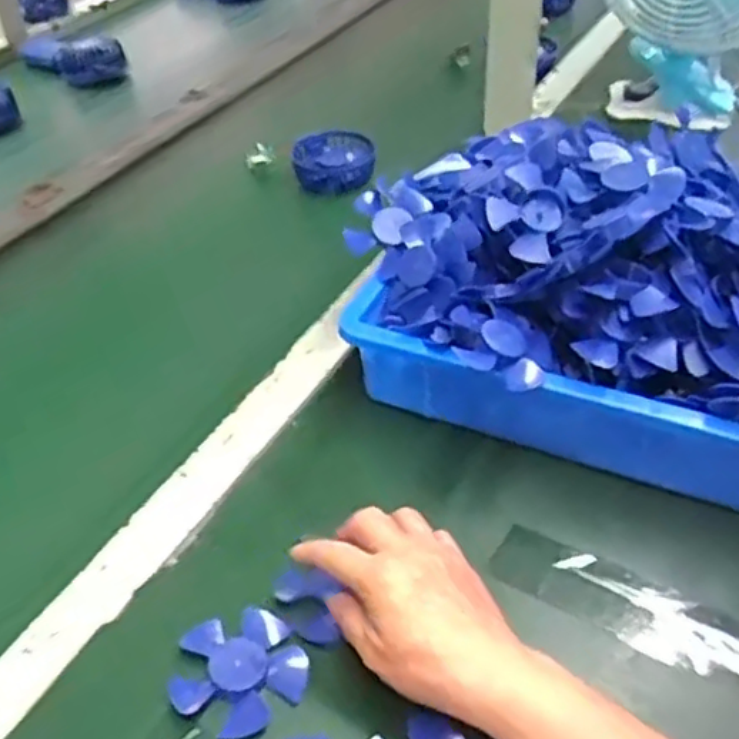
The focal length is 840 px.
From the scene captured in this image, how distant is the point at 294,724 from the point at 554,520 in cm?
20.3

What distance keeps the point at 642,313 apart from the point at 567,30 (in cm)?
79.9

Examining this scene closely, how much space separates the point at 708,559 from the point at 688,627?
0.167ft

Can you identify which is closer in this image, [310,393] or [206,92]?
[310,393]

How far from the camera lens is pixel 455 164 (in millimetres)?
721

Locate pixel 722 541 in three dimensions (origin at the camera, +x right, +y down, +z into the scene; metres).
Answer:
(0.218, 0.105, 0.525)

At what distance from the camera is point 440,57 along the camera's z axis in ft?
3.496

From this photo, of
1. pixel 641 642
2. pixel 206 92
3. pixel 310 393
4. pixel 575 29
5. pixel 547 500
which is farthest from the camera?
pixel 575 29

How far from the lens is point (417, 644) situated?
0.420 metres

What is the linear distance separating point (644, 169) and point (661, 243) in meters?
0.061

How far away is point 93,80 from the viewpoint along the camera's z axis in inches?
43.06

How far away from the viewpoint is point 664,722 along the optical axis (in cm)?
46.3

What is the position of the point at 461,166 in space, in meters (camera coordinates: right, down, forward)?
(0.079, -0.175, 0.715)

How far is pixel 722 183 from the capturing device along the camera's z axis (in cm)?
57.1

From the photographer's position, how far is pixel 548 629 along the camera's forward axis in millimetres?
500

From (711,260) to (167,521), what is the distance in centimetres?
38.1

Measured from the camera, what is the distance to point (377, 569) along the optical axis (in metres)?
0.446

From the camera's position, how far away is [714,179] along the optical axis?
0.571 metres

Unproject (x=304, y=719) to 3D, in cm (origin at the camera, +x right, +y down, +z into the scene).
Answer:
(-3.4, 18.4, 45.3)

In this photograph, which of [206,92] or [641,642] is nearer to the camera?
[641,642]

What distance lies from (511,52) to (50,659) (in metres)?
0.659

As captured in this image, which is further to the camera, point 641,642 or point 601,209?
point 601,209

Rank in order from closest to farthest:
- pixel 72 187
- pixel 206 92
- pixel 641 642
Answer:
pixel 641 642 < pixel 72 187 < pixel 206 92
